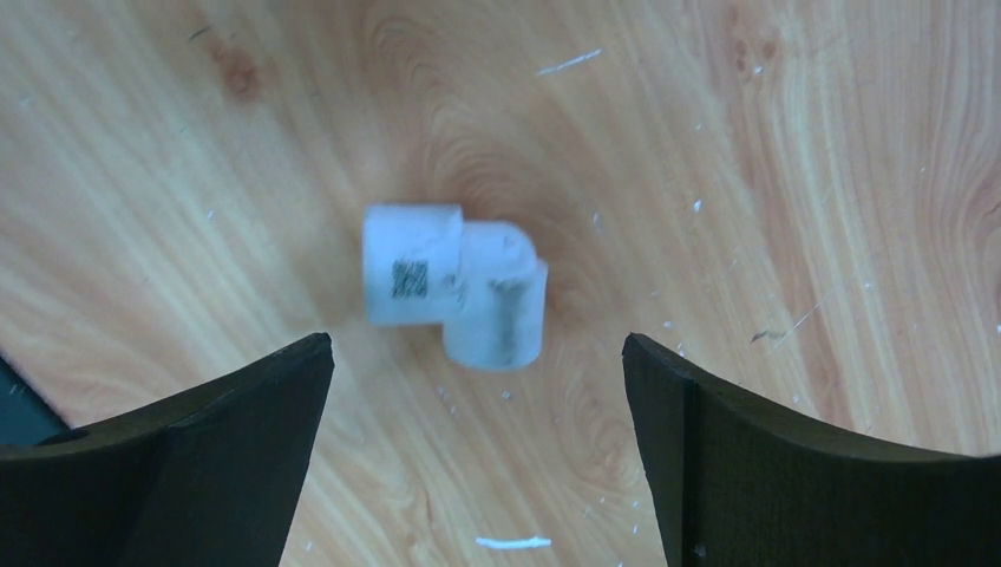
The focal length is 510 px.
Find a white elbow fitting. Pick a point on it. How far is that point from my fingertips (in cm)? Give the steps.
Where the fingertips would meet: pixel (475, 347), depth ≈ 14.9 cm
White elbow fitting: pixel (453, 272), depth ≈ 14.5 cm
Ahead = object depth − fingertip depth = 14.5 − 14.9 = -0.4 cm
Right of the fingertips ≈ -0.6 cm
Down from the fingertips ≈ -2.2 cm
Distance = √(ahead² + right² + down²) = √((-0.4)² + (-0.6)² + (-2.2)²) = 2.3 cm
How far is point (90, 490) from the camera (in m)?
0.062
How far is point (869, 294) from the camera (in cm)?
21.3
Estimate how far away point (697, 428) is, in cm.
9.6
